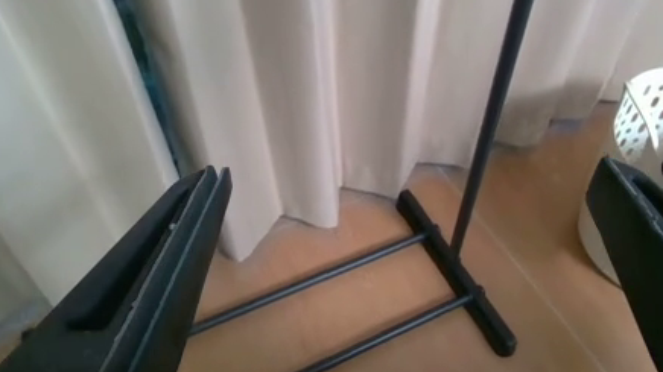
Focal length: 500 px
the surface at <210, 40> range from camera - 0.665 metres
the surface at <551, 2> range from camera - 0.916 metres
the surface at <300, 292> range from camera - 0.974 metres
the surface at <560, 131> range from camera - 1.276 metres
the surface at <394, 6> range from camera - 0.763 metres
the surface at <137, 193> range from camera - 0.797 metres
